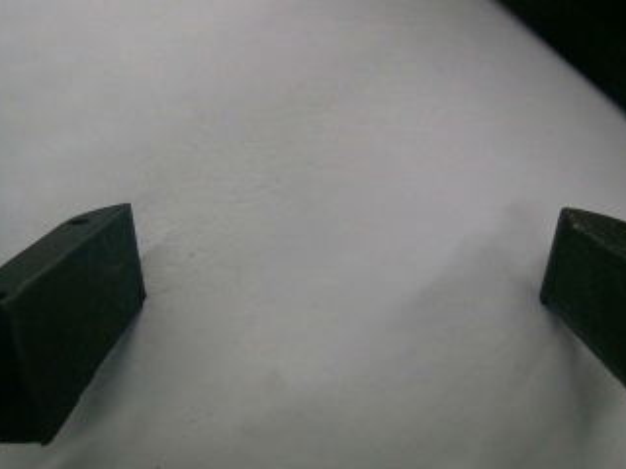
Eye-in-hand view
Query: For this image, determine the depth of the point at (443, 231). (Unit: cm)
Result: 10.6cm
Query: For this image, determine the depth of the point at (182, 341). (Unit: cm)
Result: 9.4cm
Query: For this image, determine the depth of the point at (239, 389). (Unit: cm)
Result: 9.0cm
